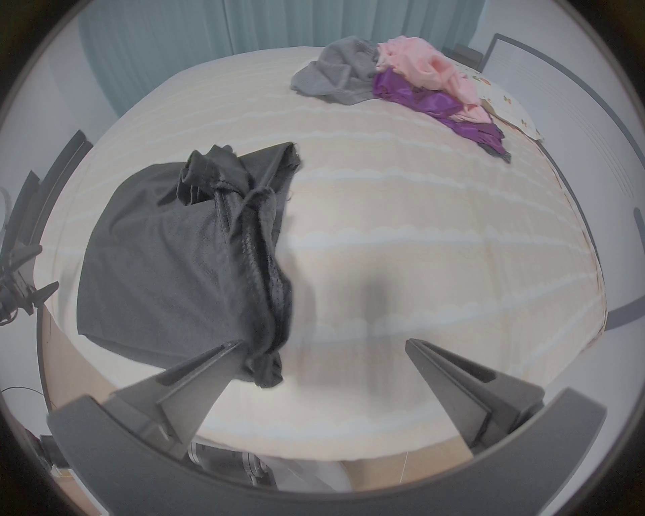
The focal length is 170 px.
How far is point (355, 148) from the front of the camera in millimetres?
188

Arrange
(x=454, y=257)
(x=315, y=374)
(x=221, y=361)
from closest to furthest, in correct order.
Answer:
(x=221, y=361) → (x=315, y=374) → (x=454, y=257)

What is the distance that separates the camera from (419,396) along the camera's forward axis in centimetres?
10.2

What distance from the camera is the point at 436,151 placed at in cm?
20.0

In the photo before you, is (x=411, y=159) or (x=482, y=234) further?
(x=411, y=159)

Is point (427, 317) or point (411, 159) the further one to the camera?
point (411, 159)

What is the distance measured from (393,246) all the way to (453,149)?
0.226 meters

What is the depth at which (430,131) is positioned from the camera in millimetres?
220

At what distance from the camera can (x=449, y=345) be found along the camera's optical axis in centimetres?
11.5

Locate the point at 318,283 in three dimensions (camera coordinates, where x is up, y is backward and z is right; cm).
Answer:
(-1.9, -13.3, -0.3)

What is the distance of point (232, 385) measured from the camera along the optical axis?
102 mm

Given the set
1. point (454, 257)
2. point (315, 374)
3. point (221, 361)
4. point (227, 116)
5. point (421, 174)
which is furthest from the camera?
point (227, 116)

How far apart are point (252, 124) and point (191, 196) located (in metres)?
0.152

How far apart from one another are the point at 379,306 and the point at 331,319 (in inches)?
1.50

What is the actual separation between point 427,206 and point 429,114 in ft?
0.849

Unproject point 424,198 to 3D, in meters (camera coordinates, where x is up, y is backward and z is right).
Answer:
(0.064, -0.166, 0.111)

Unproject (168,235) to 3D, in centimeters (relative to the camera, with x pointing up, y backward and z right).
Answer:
(2.1, -12.9, -14.3)

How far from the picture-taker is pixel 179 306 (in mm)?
111

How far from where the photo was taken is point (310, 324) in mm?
122

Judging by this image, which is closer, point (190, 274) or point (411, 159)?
point (190, 274)

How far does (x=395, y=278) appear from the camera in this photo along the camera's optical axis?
0.444 ft

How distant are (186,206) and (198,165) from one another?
0.049m

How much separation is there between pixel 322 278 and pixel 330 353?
5.6cm
